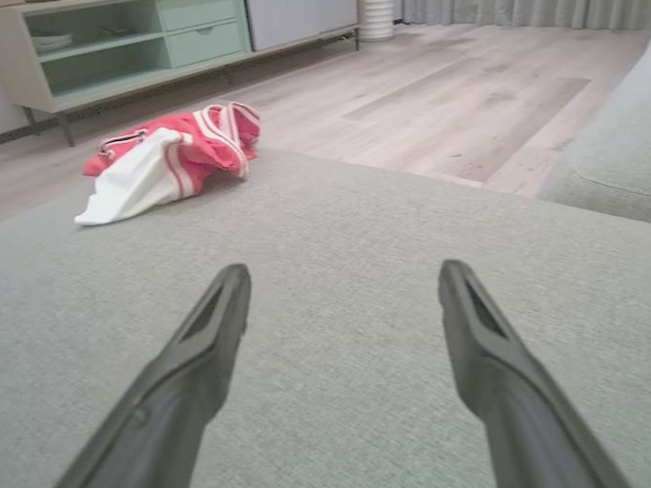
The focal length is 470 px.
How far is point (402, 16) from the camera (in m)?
3.90
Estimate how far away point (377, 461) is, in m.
0.20
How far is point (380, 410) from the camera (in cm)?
21.6
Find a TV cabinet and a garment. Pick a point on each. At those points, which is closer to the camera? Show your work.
TV cabinet: at (157, 35), depth: about 197.0 cm
Garment: at (169, 160), depth: about 43.3 cm
Compare the depths: 43.3 < 197.0
Answer: garment
